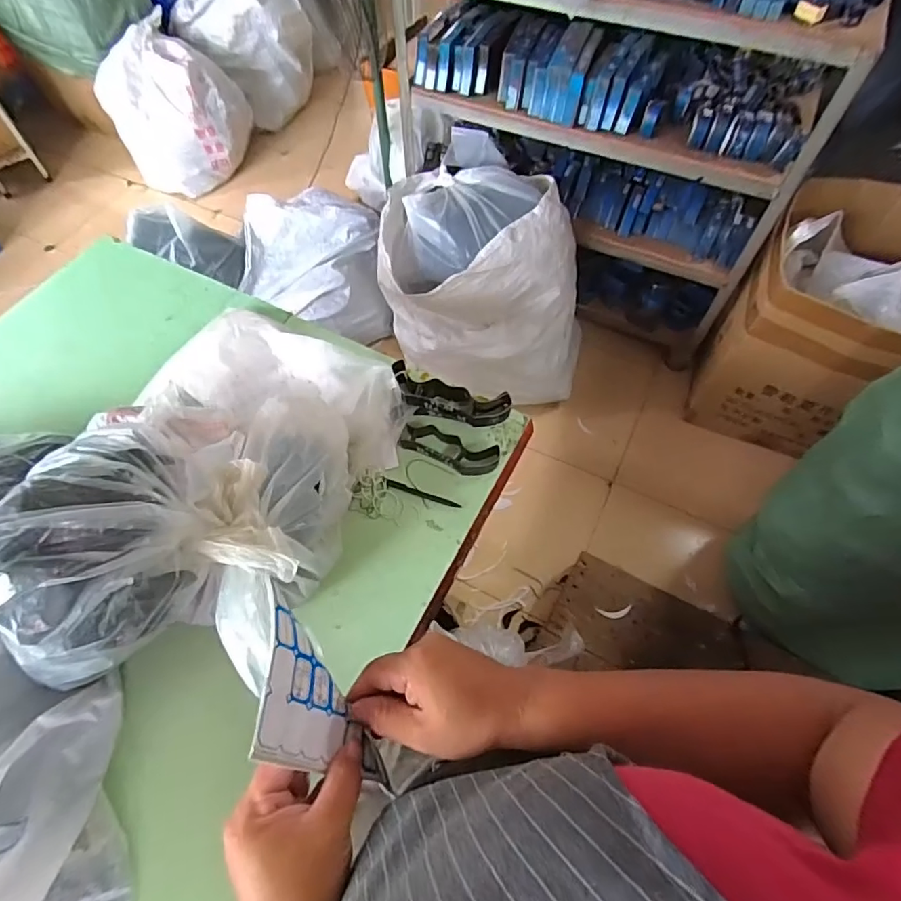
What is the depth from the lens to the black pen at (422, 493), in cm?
86.6
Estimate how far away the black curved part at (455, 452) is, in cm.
89.2
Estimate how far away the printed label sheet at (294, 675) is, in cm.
34.6
